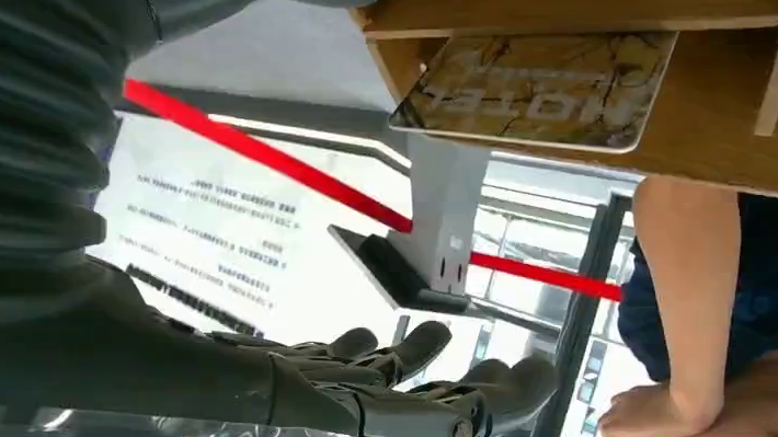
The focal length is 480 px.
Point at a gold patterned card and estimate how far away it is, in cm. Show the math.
Pixel: (529, 90)
Opposite edges: (410, 93), (656, 93)
Size in pixels = 656 - 410 = 246 px
Physical size: about 5.3 cm
Depth = focal length * physical size / size in pixels = 480 * 5.3 / 246 = 10.3 cm
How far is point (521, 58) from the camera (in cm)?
10.9
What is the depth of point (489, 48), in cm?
11.6
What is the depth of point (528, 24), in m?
0.11
